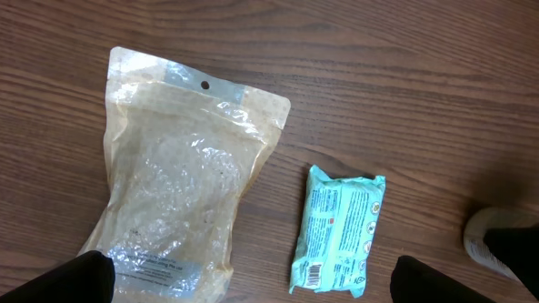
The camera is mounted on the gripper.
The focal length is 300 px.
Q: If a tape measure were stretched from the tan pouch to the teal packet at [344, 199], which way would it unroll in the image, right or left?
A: Right
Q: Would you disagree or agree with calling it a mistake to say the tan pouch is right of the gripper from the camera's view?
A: Agree
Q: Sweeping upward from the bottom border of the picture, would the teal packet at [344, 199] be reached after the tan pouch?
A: No
